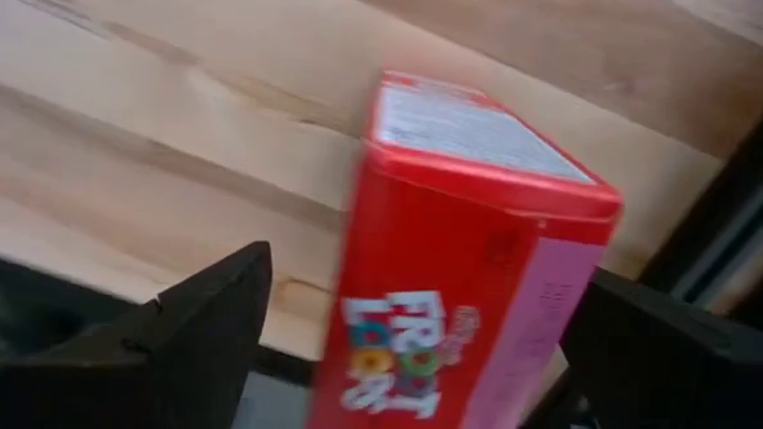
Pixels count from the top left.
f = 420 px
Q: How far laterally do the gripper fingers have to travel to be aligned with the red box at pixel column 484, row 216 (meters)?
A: 0.011 right
